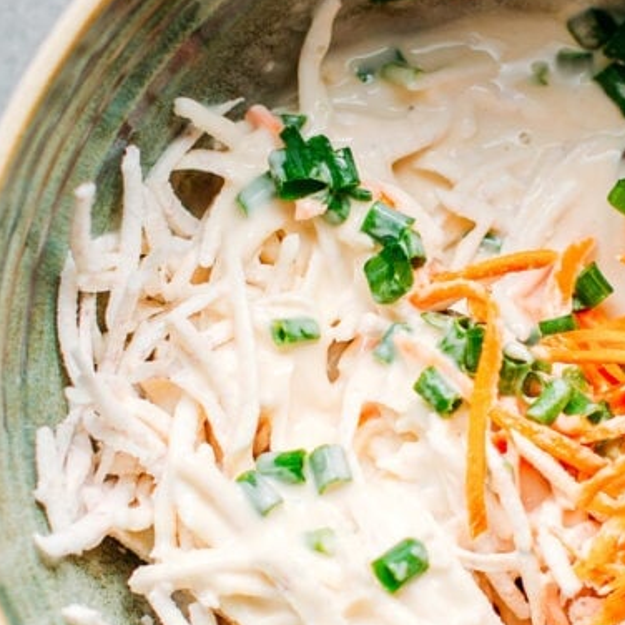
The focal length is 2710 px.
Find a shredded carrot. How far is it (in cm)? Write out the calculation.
Pixel: (481, 423)
Edge pixels: (472, 537), (492, 310)
Span in the image = sqrt((492 - 472)^2 + (537 - 310)^2) = 228 px
Physical span ≈ 4.0 cm
Depth = focal length * physical span / span in the image = 2710 * 4.0 / 228 = 47.5 cm
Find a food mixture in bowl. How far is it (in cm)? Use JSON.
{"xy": [512, 441], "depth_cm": 47.0}
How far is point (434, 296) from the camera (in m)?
0.482
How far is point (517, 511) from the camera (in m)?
0.467
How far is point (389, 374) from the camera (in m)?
0.480
